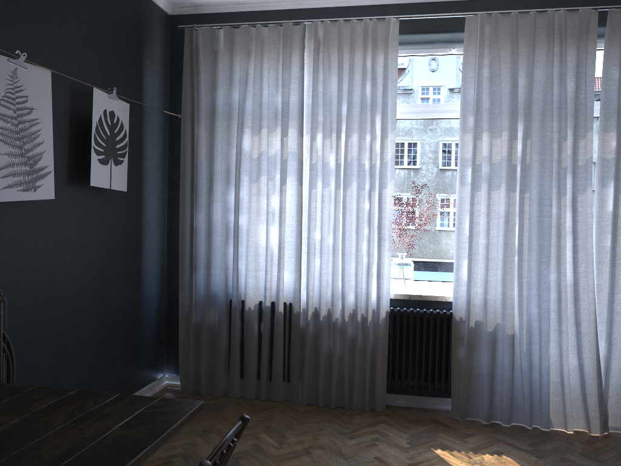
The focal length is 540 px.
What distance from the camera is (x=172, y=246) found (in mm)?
4305

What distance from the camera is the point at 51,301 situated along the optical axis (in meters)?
2.96

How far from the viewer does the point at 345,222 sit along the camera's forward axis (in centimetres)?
382

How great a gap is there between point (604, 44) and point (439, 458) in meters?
2.83

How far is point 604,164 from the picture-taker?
3520 mm

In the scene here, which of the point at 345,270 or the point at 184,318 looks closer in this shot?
the point at 345,270

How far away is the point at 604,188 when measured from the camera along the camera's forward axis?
11.6 ft

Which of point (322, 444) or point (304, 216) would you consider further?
point (304, 216)

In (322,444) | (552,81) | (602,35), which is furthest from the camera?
(602,35)

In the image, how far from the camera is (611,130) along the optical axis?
3.51 m

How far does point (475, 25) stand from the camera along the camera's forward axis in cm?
365

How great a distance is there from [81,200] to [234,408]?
1774 mm

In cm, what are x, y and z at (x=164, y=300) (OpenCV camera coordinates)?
(-117, 47, 432)

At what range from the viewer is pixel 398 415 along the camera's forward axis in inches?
149

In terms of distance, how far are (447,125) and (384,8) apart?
974 mm

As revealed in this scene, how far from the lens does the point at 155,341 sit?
13.7ft

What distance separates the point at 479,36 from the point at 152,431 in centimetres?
322

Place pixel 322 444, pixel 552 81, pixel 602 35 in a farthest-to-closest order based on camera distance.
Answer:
1. pixel 602 35
2. pixel 552 81
3. pixel 322 444

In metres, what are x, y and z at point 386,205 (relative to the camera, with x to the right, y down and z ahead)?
(0.53, -0.25, 3.77)

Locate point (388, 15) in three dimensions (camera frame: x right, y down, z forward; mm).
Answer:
(569, -1650, 3926)

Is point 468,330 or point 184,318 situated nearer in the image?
point 468,330

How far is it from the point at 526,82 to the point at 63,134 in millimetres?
2921

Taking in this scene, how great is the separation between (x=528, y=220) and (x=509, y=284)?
447 millimetres
